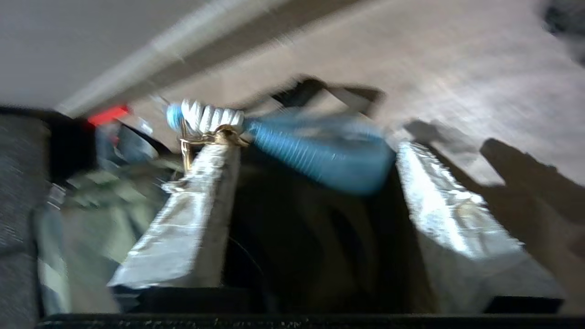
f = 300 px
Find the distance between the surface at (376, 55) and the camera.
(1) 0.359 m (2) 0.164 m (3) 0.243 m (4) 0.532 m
3
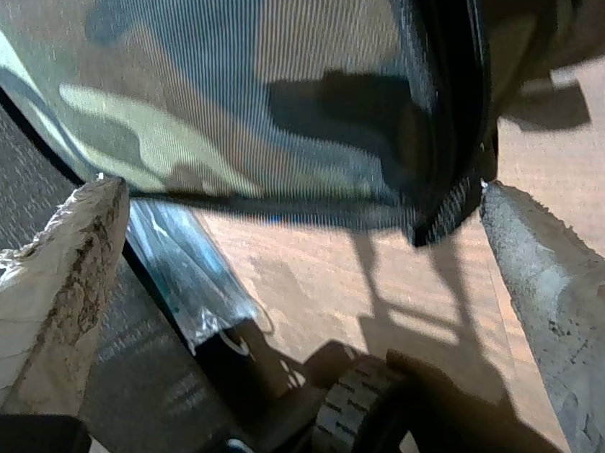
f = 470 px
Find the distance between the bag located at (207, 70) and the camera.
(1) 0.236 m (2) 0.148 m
2
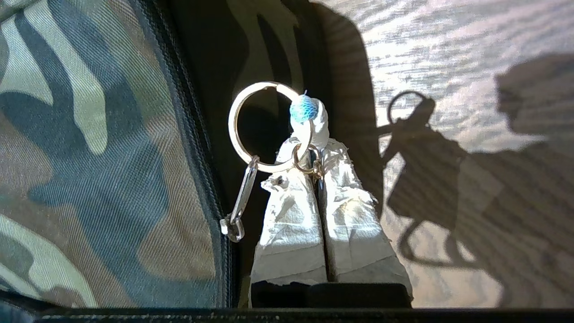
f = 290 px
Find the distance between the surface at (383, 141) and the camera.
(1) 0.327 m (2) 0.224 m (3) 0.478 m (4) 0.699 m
2
